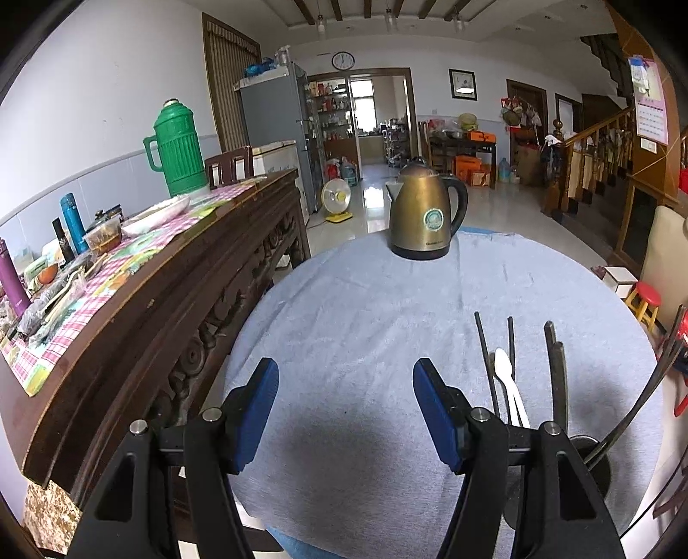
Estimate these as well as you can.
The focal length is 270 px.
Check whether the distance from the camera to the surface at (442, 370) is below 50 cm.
yes

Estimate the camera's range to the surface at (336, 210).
Around 248.6 cm.

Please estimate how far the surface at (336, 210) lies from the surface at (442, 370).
Estimated: 234.8 cm.

